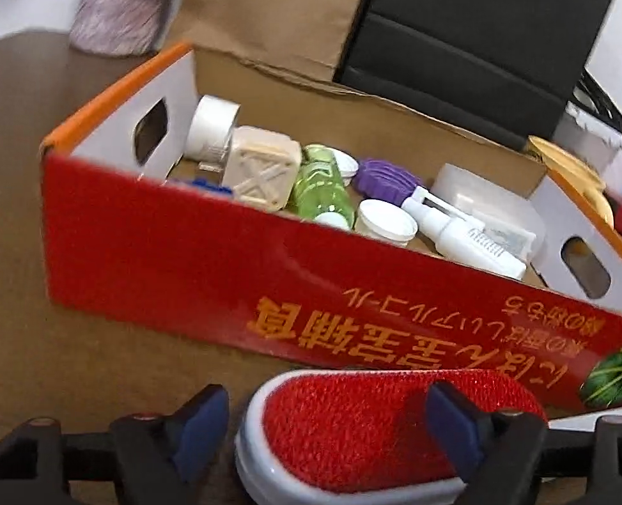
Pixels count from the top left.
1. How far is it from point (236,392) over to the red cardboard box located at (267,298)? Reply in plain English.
The distance from point (236,392) to the red cardboard box located at (267,298) is 1.5 inches.
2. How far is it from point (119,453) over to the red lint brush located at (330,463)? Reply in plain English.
The distance from point (119,453) to the red lint brush located at (330,463) is 2.8 inches.
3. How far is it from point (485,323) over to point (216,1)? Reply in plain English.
The distance from point (485,323) to point (216,1) is 18.9 inches.
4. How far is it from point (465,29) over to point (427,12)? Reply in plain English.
The distance from point (465,29) to point (427,12) is 1.7 inches.
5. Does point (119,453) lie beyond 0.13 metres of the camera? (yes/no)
No.
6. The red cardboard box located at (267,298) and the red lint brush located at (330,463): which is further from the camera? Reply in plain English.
Of the red cardboard box located at (267,298) and the red lint brush located at (330,463), the more remote from the camera is the red cardboard box.
